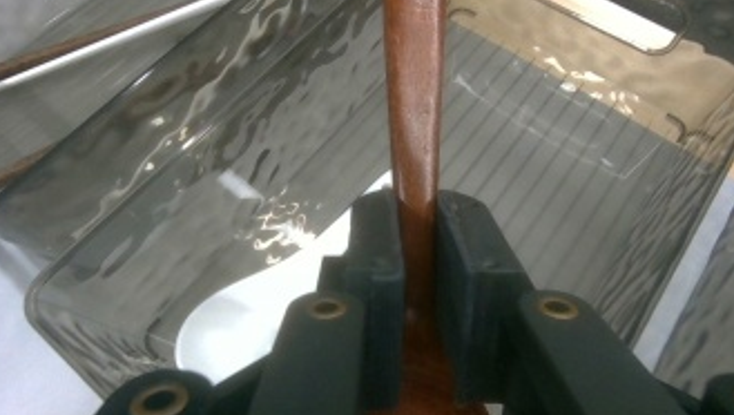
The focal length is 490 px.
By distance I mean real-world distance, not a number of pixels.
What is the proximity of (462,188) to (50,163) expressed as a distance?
6.87 inches

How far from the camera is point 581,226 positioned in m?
0.23

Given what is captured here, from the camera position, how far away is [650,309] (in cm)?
14.2

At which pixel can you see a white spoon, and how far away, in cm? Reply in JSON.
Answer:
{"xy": [224, 331], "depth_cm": 19.7}

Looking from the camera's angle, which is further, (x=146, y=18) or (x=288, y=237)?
(x=146, y=18)

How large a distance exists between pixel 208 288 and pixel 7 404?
94mm

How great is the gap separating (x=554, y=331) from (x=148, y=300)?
18.6 cm

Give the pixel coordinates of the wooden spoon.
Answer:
(413, 63)

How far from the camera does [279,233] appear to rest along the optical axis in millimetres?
234

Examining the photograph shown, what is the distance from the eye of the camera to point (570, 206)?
9.32 inches

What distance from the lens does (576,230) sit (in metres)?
0.23

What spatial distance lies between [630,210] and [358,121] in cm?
14.3

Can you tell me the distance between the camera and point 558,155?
0.25 m

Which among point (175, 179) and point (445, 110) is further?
point (445, 110)

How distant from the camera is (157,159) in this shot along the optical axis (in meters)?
0.21

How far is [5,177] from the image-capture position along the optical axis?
0.801 ft

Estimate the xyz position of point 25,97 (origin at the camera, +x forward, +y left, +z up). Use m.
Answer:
(0.270, 0.191, 0.062)

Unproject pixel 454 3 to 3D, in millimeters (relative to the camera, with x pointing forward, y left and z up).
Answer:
(285, -52, 122)

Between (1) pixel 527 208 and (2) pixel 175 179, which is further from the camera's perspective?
(1) pixel 527 208
